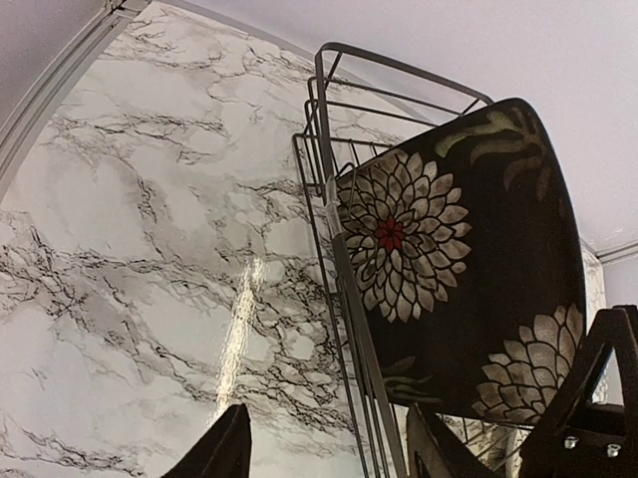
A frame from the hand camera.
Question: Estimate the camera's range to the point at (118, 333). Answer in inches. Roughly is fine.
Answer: 9 inches.

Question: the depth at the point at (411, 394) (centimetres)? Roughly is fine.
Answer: 24 centimetres.

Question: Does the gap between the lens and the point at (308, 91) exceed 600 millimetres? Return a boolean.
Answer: False

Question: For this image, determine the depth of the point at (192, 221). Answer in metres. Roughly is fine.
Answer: 0.27 metres.

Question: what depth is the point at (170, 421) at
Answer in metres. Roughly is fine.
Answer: 0.22 metres.

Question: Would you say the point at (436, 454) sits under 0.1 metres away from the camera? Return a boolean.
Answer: True

